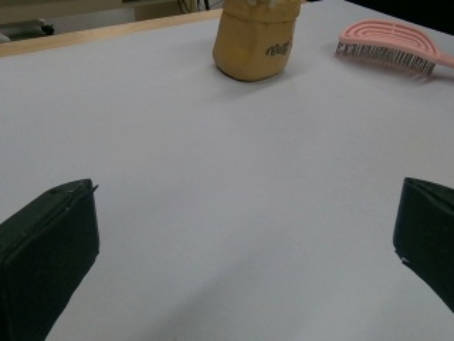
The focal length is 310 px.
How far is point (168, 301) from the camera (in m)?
0.149
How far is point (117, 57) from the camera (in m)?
0.346
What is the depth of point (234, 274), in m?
0.163
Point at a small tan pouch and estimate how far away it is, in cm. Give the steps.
Location: (256, 44)
Endpoints: (219, 28), (291, 45)
Apparent size = √((291 − 219)² + (45 − 28)²) = 74 px
Real size ≈ 7.5 cm
Distance from the camera = focal length × real size ÷ apparent size = 310 × 7.5 ÷ 74 = 31.4 cm
